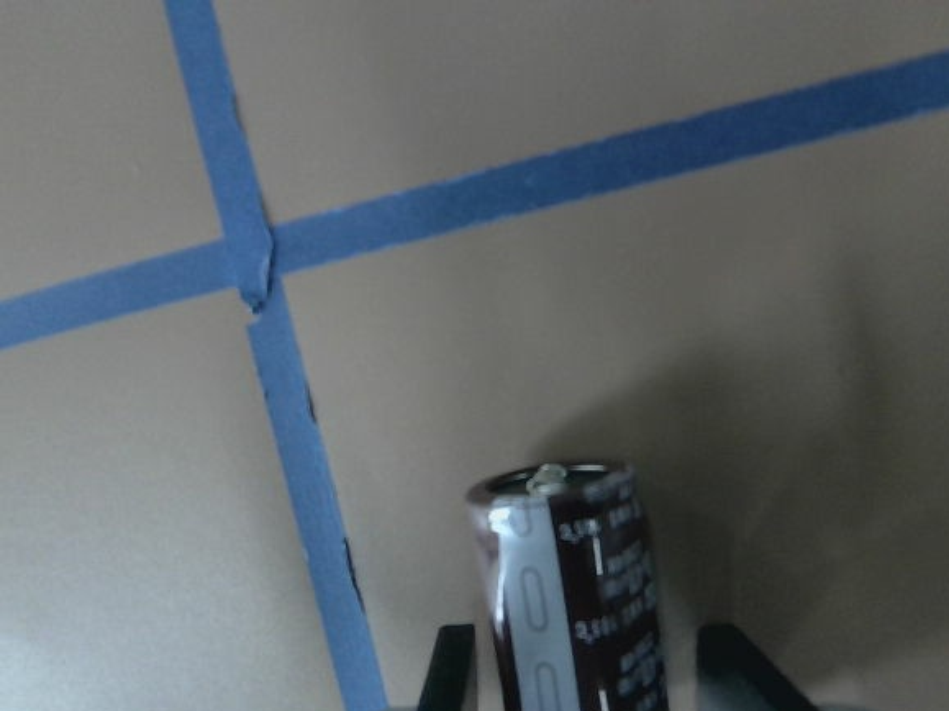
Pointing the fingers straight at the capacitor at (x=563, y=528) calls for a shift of 1 cm to the left and 4 cm up.
